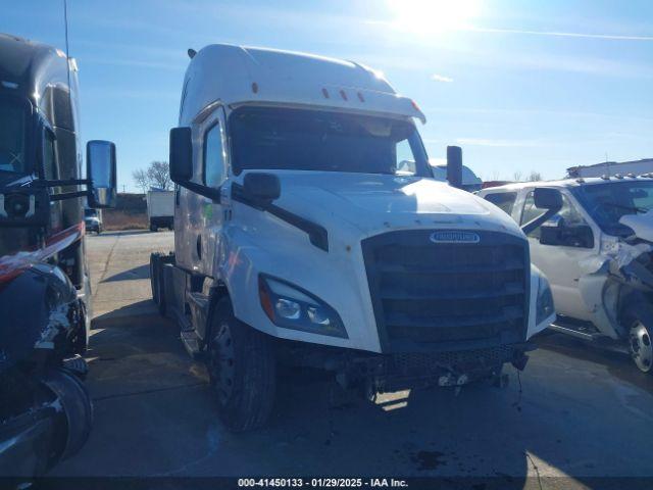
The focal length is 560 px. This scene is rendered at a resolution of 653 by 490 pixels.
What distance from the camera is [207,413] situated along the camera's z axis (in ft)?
16.1

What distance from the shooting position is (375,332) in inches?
146

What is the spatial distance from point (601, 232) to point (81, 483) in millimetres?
5772

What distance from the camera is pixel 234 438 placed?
4371 millimetres

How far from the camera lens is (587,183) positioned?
7184 mm

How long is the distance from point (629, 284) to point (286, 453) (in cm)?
411

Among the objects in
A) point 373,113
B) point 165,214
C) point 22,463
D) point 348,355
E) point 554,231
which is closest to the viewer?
point 22,463

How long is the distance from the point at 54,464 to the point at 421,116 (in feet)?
14.7

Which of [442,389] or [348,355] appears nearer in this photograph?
[348,355]

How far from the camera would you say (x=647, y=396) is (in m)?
5.38

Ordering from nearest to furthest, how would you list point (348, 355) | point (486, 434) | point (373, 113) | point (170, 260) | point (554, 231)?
1. point (348, 355)
2. point (486, 434)
3. point (373, 113)
4. point (554, 231)
5. point (170, 260)

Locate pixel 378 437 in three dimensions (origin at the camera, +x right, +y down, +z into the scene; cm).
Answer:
(41, 152, 444)

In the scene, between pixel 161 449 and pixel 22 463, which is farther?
pixel 161 449

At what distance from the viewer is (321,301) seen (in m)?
3.77

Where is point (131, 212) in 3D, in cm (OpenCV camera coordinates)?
(-2014, -331, 5781)

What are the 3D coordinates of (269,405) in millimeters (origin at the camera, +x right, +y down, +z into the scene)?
(-422, 1196, 4176)

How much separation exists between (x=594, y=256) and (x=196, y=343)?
15.0 ft

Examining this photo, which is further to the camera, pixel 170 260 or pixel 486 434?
pixel 170 260

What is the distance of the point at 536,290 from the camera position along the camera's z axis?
14.4ft

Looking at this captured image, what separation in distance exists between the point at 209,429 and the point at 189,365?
190cm

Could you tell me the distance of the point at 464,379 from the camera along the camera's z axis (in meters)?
3.95

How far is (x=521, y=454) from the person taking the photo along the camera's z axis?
164 inches

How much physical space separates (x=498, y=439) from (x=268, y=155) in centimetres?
308
